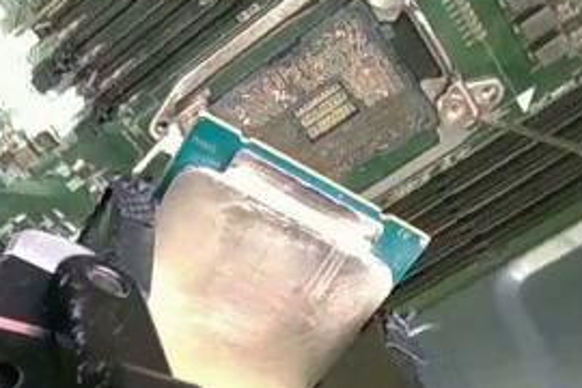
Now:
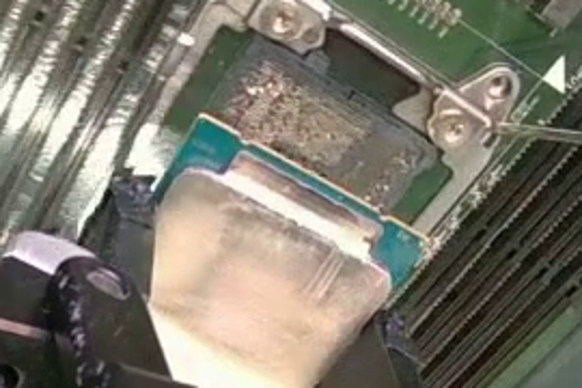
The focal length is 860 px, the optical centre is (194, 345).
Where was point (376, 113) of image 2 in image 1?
[409, 80]
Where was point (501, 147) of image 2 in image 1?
[476, 133]
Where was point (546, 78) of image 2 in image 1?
[518, 98]
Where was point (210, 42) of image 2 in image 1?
out of view
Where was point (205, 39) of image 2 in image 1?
out of view
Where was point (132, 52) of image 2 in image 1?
out of view
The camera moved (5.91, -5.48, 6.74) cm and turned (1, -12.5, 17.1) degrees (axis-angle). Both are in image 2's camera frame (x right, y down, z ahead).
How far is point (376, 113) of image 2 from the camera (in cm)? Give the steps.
In image 1: (409, 80)
Lens distortion: small
Corrected for the turn = (409, 80) rotated by (-1, 12.5, -17.1) degrees = (523, -6)
Disparity in x = 523 - 376 = 147 px
Pixels from centre = 523 - 194 = 329 px
Depth = (focal length * move right - pixels from centre * move ahead) / disparity = (860 * 5.91 - 329 * 6.74) / 147 = (5082.6 - 2217.46) / 147 = 2865.14 / 147 = 19.5 cm
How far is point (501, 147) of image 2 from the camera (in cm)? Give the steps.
In image 1: (476, 133)
Lens distortion: small
Corrected for the turn = (476, 133) rotated by (-1, 12.5, -17.1) degrees = (615, 20)
Disparity in y = 20 - 147 = -127 px
Pixels from centre = 20 - 345 = -325 px
Depth = (focal length * move down - pixels from centre * move ahead) / disparity = (860 * (-5.48) - (-325) * 6.74) / (-127) = (-4712.8 - (-2190.5)) / (-127) = -2522.3 / (-127) = 19.9 cm
